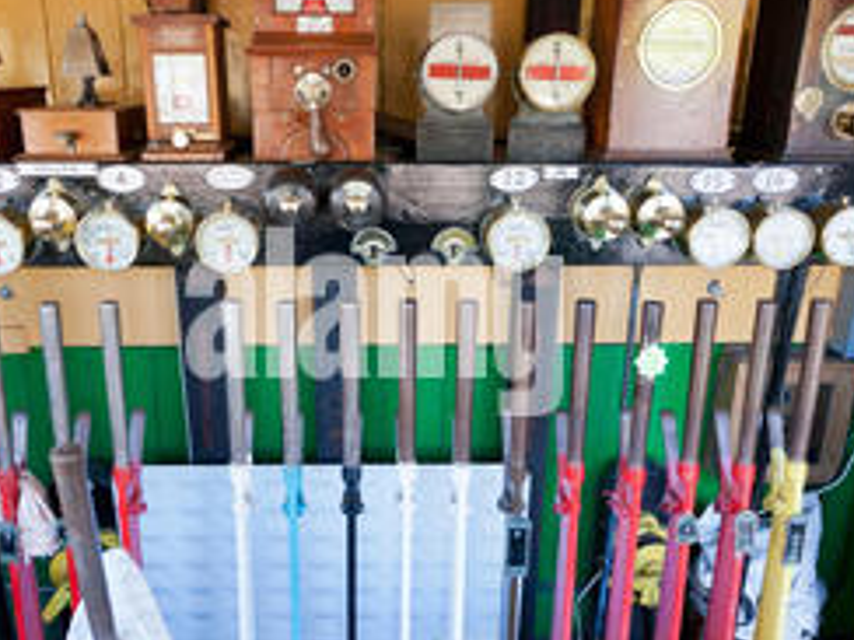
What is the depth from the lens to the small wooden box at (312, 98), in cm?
165.3
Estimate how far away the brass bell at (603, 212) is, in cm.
169.1
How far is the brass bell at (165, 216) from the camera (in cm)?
169.2
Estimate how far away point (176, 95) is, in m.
1.675
